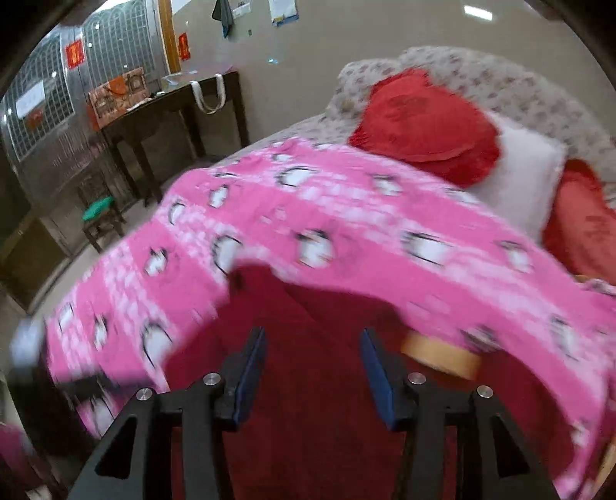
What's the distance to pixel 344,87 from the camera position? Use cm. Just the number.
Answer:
62.6
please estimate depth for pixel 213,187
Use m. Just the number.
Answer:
0.338
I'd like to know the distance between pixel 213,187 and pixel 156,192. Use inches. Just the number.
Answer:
47.1
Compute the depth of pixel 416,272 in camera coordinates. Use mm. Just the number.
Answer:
199
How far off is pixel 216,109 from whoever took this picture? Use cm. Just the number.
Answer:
116.9
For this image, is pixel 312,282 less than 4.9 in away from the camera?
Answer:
no
